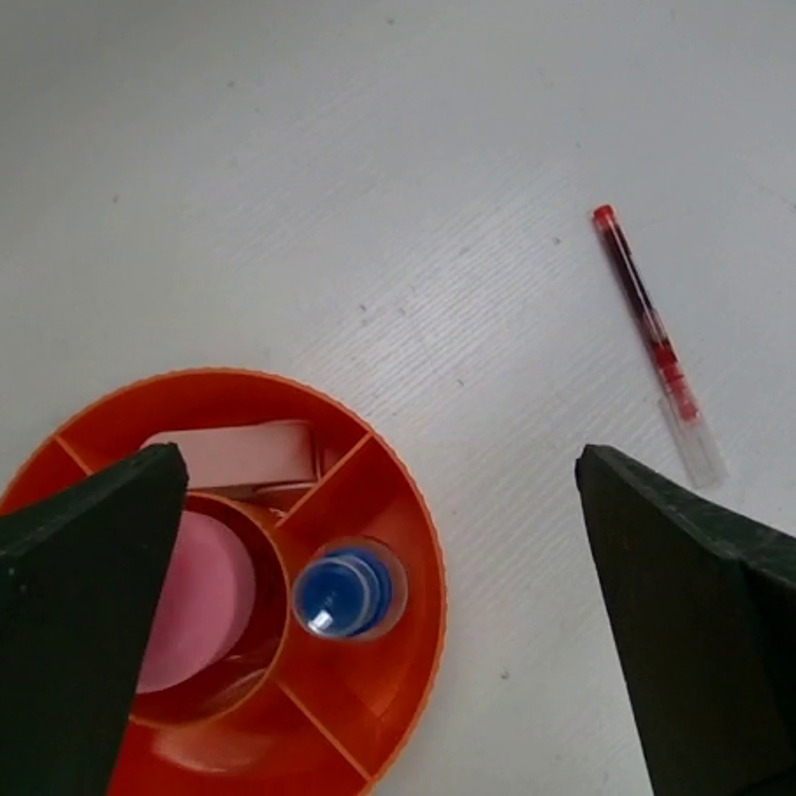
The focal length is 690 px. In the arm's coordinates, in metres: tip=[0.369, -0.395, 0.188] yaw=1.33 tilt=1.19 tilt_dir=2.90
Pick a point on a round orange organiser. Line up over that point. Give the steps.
Round orange organiser: at (318, 691)
Spot straight below the gripper: (390, 511)
Gap right in the image ≈ -0.023 m
Gap up in the image ≈ -0.058 m
Image right, in the arm's axes = (cos(yaw), sin(yaw)) = (cos(1.33), sin(1.33)) = (0.238, 0.971)
Image up, in the arm's axes = (-sin(yaw), cos(yaw)) = (-0.971, 0.238)
Move = gap right × image right + gap up × image up = -0.023 × (0.238, 0.971) + (-0.058) × (-0.971, 0.238) = (0.051, -0.036) m
Target = tip + move = (0.369, -0.395) + (0.051, -0.036) = (0.420, -0.431) m
Length of the move = √(0.051² + (-0.036)²) = 0.062 m
Lined up to begin with (within 0.02 m)? 0.062 ≥ 0.02, so no
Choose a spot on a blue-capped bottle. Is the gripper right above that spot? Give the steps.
Blue-capped bottle: at (350, 593)
Spot straight below the gripper: (390, 511)
Gap right in the image ≈ -0.008 m
Gap up in the image ≈ -0.028 m
Image right, in the arm's axes = (cos(yaw), sin(yaw)) = (cos(1.33), sin(1.33)) = (0.238, 0.971)
Image up, in the arm's axes = (-sin(yaw), cos(yaw)) = (-0.971, 0.238)
Move = gap right × image right + gap up × image up = -0.008 × (0.238, 0.971) + (-0.028) × (-0.971, 0.238) = (0.025, -0.014) m
Target = tip + move = (0.369, -0.395) + (0.025, -0.014) = (0.394, -0.409) m
Length of the move = √(0.025² + (-0.014)²) = 0.029 m
Lined up (within 0.02 m)? 0.029 ≥ 0.02, so no
